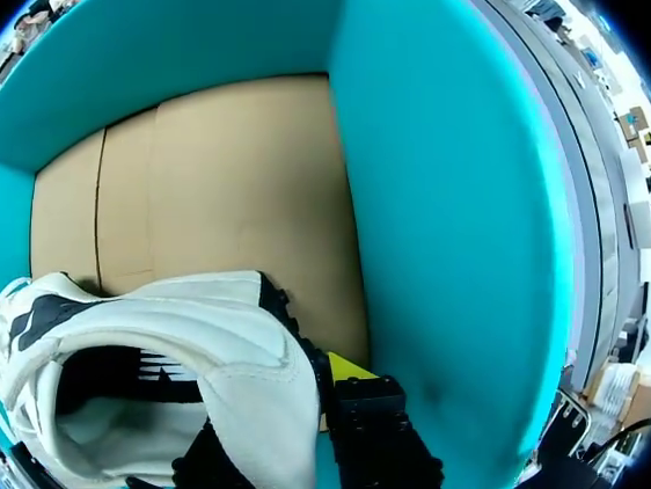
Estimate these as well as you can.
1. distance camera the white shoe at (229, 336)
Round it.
Roughly 7 centimetres from the viewpoint.
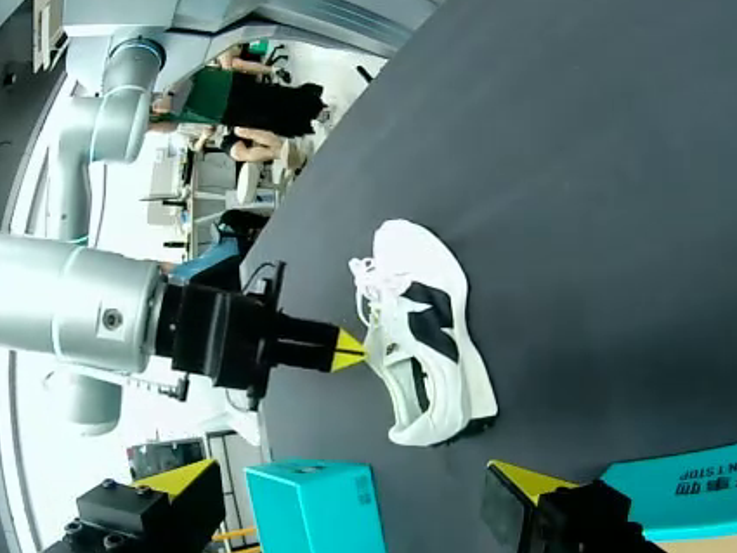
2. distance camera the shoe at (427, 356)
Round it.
Roughly 37 centimetres from the viewpoint.
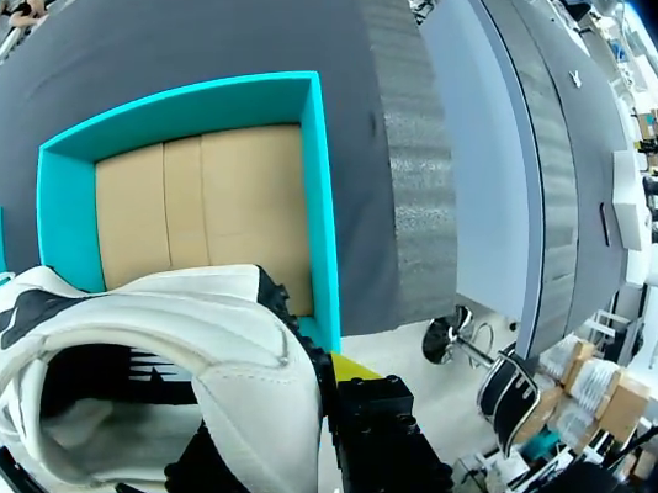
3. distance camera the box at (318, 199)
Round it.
Roughly 25 centimetres from the viewpoint.
